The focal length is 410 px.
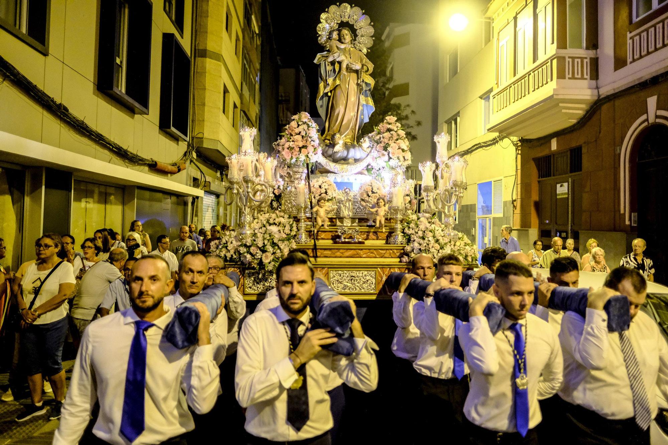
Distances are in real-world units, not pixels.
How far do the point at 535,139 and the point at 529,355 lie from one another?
11326mm

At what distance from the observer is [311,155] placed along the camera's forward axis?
8273 millimetres

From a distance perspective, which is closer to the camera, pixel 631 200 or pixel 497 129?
pixel 631 200

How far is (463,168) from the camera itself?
692 centimetres

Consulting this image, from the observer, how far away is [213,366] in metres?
2.19

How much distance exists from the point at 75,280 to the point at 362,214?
16.9ft

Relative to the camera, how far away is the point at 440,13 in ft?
55.2

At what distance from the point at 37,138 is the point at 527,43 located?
1211 cm

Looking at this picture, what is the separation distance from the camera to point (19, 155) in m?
6.02

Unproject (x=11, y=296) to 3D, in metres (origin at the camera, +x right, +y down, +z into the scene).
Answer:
(-3.93, 0.90, 5.02)

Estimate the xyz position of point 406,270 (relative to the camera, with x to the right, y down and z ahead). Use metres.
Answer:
(1.15, 0.76, 6.54)

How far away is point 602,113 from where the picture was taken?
9.55 metres

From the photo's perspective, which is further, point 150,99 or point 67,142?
point 150,99

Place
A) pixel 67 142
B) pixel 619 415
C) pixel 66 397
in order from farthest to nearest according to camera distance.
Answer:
1. pixel 67 142
2. pixel 619 415
3. pixel 66 397

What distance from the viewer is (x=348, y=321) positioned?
2070 mm

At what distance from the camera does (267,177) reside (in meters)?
7.34

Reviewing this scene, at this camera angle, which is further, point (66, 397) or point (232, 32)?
point (232, 32)

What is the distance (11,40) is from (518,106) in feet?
36.8

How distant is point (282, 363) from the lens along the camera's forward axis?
82.0 inches

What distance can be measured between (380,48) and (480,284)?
19452 mm

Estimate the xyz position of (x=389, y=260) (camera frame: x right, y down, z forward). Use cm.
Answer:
(90, 61, 672)

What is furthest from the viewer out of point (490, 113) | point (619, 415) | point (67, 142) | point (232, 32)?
point (232, 32)

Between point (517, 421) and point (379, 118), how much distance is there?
19446 mm
